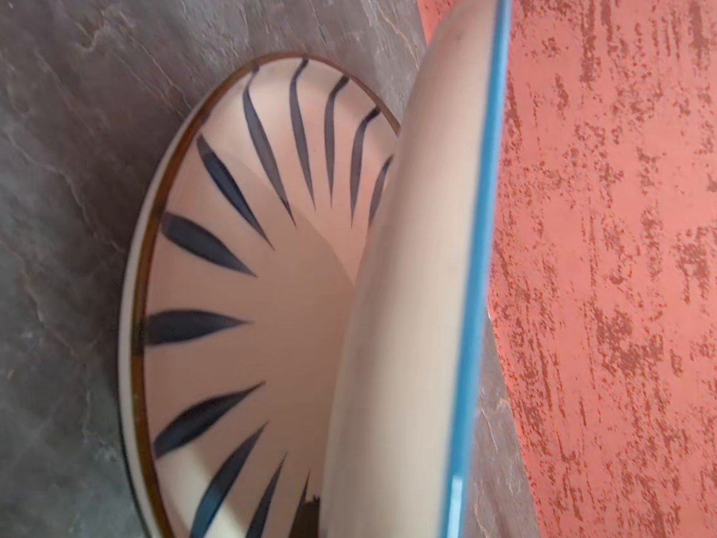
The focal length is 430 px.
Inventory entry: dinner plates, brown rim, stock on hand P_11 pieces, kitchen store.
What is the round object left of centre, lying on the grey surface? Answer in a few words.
a plate with dark painted strokes
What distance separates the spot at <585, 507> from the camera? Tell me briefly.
The camera is 51.2 centimeters from the spot at <585, 507>.
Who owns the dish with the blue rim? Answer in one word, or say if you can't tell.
Unknown
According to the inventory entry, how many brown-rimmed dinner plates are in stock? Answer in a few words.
P_11 pieces
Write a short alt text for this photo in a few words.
Two pieces of tableware, grey surface, pinkish-red background
